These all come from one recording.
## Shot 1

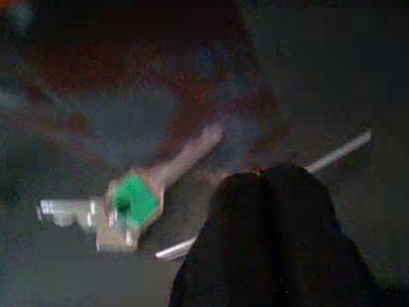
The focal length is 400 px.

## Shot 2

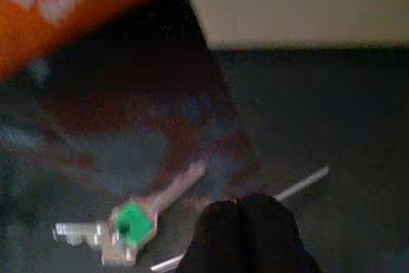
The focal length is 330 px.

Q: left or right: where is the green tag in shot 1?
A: left
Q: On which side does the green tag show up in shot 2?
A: left
